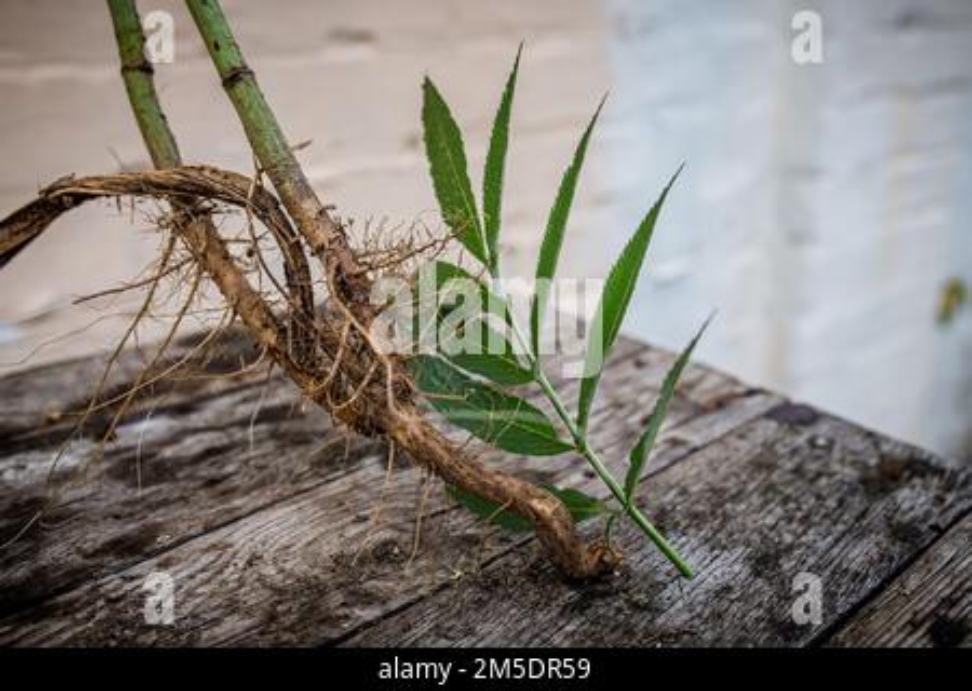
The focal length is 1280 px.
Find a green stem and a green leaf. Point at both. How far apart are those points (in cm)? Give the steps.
Green stem: pixel (586, 448), depth ≈ 60.6 cm
Green leaf: pixel (616, 305), depth ≈ 59.6 cm
Difference across the image ≈ 6.8 cm
Depth difference = 60.6 − 59.6 = 1.0 cm
Distance = √(difference across the image² + depth difference²) = √(6.8² + 1.0²) = 6.9 cm
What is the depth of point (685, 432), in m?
0.79
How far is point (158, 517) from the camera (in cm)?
68.9
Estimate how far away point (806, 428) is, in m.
0.79
